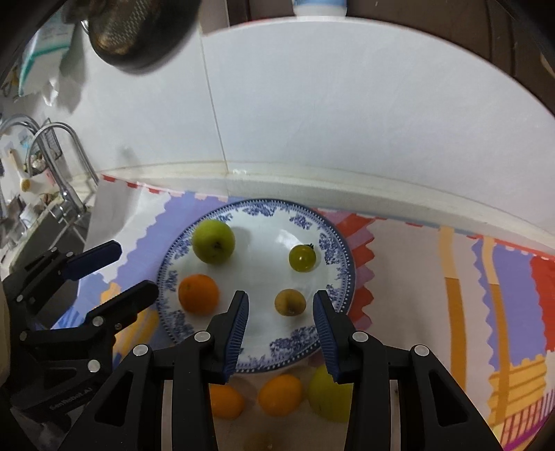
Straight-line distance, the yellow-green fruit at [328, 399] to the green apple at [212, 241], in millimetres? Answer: The distance is about 180 mm.
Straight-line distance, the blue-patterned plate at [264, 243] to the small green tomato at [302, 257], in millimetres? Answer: The distance is about 60 mm.
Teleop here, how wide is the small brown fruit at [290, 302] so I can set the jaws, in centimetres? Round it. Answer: I'd put it at 3 cm.
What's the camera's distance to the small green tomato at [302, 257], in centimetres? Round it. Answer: Roughly 21 cm.
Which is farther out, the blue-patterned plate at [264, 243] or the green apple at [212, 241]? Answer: It would be the blue-patterned plate.
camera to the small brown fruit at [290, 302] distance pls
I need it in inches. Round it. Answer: That's 7 in.
